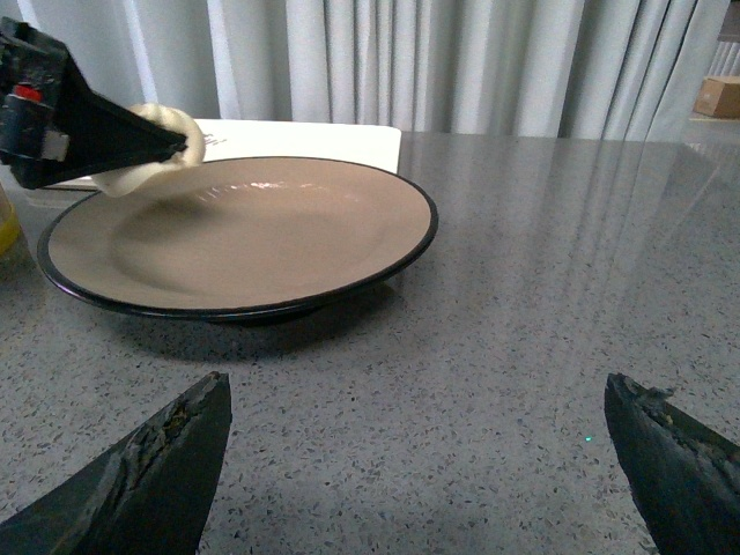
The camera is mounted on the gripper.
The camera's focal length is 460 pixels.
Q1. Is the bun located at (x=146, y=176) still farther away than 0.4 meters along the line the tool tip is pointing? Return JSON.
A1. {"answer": false}

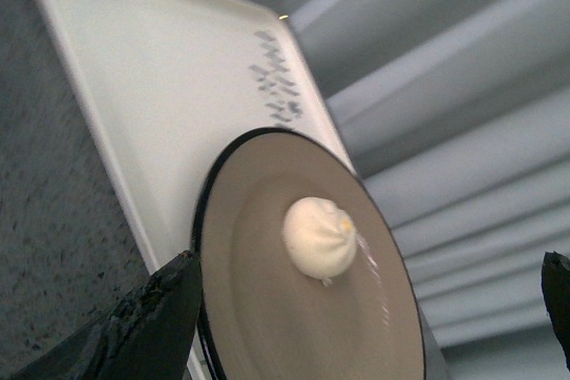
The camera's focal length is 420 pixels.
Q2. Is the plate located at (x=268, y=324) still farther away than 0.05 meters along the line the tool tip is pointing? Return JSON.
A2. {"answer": true}

